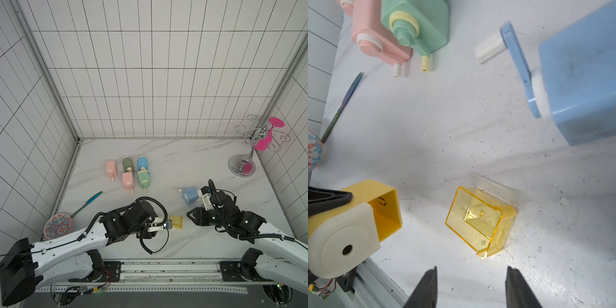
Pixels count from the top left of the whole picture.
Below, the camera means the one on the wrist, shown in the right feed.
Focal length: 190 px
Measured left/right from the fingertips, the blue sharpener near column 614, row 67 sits 7.0 cm to the right.
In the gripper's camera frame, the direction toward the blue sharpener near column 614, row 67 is up.
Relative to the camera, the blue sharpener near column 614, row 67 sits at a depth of 9.4 cm.
